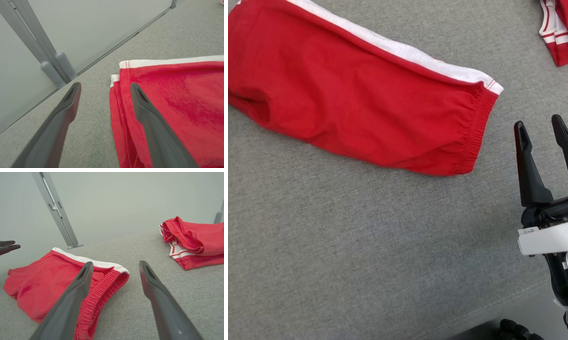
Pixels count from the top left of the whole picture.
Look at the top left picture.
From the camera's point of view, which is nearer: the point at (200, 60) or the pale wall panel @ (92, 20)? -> the point at (200, 60)
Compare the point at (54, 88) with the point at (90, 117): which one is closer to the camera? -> the point at (90, 117)
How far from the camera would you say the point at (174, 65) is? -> 21.1 cm
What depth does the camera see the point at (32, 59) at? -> 38.3 cm
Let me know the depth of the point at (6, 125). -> 44.7 cm
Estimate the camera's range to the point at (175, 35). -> 28.1 cm
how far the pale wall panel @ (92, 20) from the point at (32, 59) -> 26.5 cm
